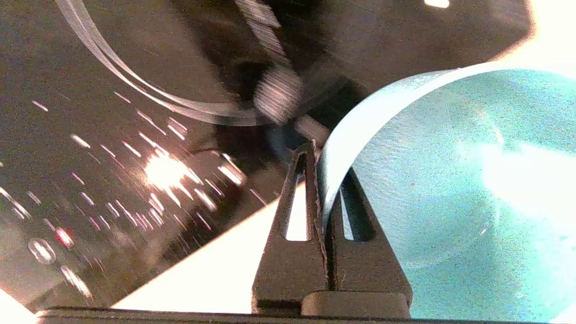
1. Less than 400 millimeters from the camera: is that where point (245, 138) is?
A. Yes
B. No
A. Yes
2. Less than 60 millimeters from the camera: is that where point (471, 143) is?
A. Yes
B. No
B. No
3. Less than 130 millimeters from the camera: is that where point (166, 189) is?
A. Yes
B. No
B. No
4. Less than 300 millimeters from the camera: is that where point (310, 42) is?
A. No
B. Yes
B. Yes
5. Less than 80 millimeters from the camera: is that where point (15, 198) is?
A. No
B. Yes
A. No
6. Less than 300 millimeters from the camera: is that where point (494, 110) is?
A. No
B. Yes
B. Yes
